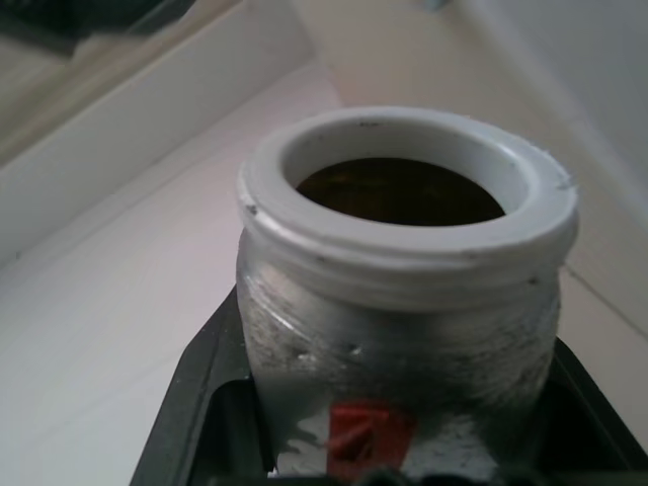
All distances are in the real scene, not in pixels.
Measure how far the spot at [315, 153] and the spot at [288, 370] are from each other. Tell me briefly. -> Around 3.3 cm.
From where this photo was taken, how far away is the spot at [416, 123]? Answer in a sentence. -> I'd say 6.3 cm.
What distance is the spot at [393, 206] from the camera at? Tell me briefly. -> Roughly 7.1 cm.
5 cm — is the spot at [256, 385] closer than that to the camera? Reply YES or NO. -> NO
distance camera the spot at [477, 171]
Tell me briefly. -> Estimated at 6.3 cm.
What's the camera depth reading for the spot at [405, 179]? Answer in a sentence. -> It's 6.8 cm away.
what depth is the spot at [315, 153] at
Answer in a sentence. -> I'd estimate 6.4 cm.
